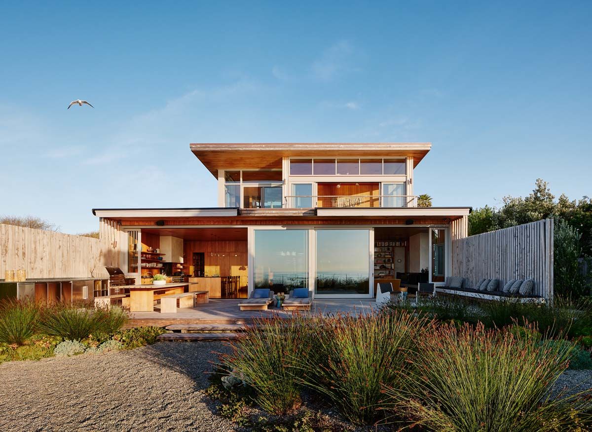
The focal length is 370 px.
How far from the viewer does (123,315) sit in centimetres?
753

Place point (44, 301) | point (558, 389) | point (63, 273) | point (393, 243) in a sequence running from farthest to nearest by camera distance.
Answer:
point (393, 243) → point (63, 273) → point (44, 301) → point (558, 389)

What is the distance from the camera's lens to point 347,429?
3086 millimetres

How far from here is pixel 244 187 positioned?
613 inches

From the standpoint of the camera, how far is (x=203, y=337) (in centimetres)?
726

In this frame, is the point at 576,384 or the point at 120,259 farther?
the point at 120,259

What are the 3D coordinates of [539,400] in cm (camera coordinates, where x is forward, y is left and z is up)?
(289, -192, -145)

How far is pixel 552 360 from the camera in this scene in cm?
291

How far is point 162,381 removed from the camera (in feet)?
15.2

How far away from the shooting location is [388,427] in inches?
123

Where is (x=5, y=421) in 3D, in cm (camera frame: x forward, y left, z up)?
(355, 282, -200)

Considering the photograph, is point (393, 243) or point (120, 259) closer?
point (120, 259)

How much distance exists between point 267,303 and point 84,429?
6741 mm

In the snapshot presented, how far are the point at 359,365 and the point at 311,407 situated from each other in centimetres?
81

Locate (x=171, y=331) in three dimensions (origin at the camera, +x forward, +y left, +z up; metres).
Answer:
(7.82, 2.66, -2.47)

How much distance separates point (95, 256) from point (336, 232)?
314 inches

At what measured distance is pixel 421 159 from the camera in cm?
1563

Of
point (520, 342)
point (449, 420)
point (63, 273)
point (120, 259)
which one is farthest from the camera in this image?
point (120, 259)

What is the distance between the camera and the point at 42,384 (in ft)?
15.2

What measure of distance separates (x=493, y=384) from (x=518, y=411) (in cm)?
23

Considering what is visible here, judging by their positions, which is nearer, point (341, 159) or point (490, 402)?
point (490, 402)

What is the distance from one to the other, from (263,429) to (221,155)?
12.8 m

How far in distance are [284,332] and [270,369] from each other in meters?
0.51
